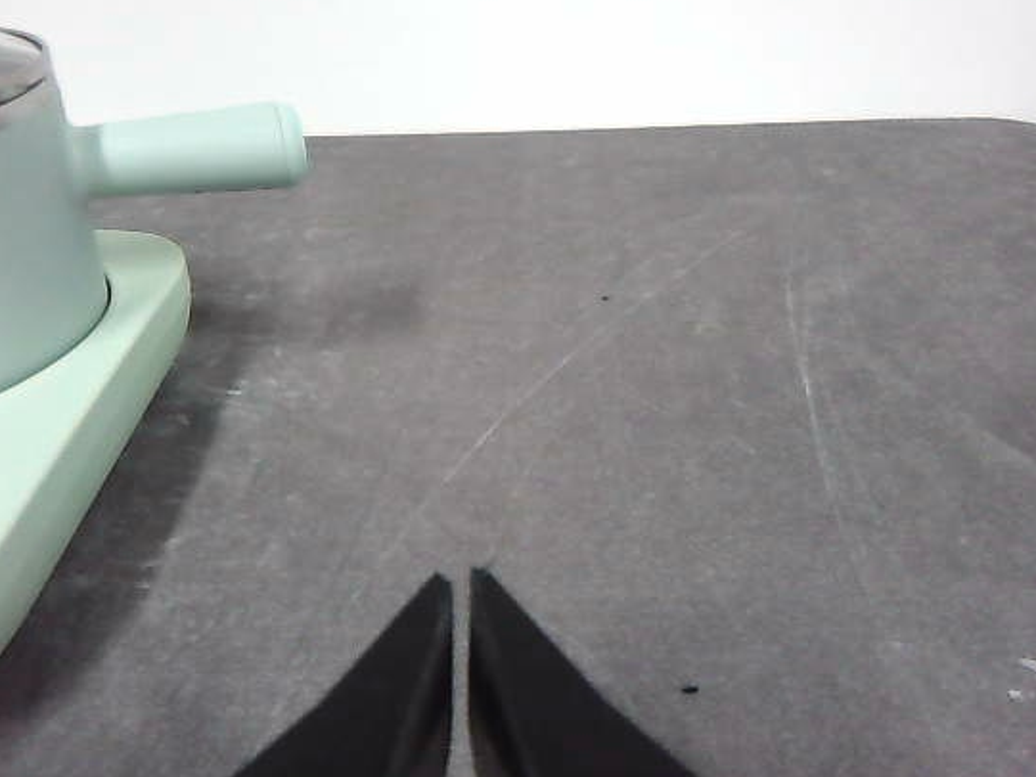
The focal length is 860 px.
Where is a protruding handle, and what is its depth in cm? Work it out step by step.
Pixel: (194, 148)
Edges: (76, 164), (305, 142)
Size in pixels = sqrt((305 - 76)^2 + (164 - 142)^2) = 230 px
True size: about 8.0 cm
Depth = focal length * true size / size in pixels = 860 * 8.0 / 230 = 29.9 cm
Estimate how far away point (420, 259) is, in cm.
49.7
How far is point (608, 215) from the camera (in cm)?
54.1
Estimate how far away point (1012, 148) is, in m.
0.624
